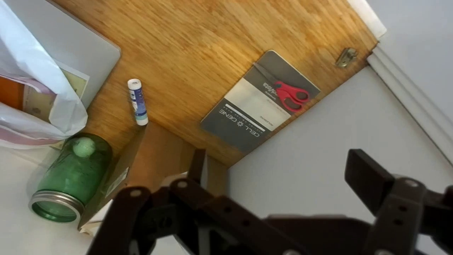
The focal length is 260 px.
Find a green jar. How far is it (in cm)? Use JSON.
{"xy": [74, 173], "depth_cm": 49.0}
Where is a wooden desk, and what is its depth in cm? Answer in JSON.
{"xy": [184, 60], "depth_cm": 44.8}
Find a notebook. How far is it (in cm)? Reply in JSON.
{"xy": [260, 102], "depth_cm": 49.7}
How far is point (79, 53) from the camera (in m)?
0.427
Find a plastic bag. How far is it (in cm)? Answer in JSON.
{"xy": [67, 102], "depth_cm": 45.0}
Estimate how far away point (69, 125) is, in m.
0.494
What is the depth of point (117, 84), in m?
0.482
